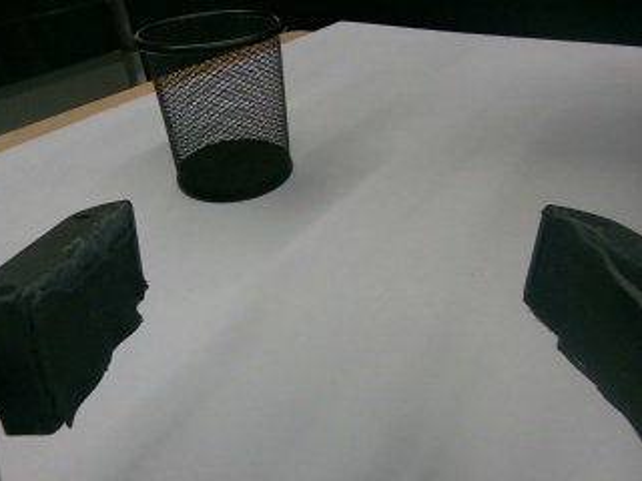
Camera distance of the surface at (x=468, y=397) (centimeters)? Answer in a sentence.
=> The surface at (x=468, y=397) has a depth from the camera of 16.9 centimeters.
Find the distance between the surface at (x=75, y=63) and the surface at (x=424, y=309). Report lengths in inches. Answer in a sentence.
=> The actual distance between the surface at (x=75, y=63) and the surface at (x=424, y=309) is close to 72.3 inches.
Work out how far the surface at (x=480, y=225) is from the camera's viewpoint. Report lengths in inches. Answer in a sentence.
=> The surface at (x=480, y=225) lies at roughly 10.1 inches from the camera.
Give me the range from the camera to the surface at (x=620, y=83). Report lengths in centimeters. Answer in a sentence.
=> Relative to the camera, the surface at (x=620, y=83) sits at a depth of 41.7 centimeters.
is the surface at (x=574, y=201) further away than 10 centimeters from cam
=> Yes
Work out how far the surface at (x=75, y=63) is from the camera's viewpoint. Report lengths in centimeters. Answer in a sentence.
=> From the lens, the surface at (x=75, y=63) is about 159.4 centimeters away.
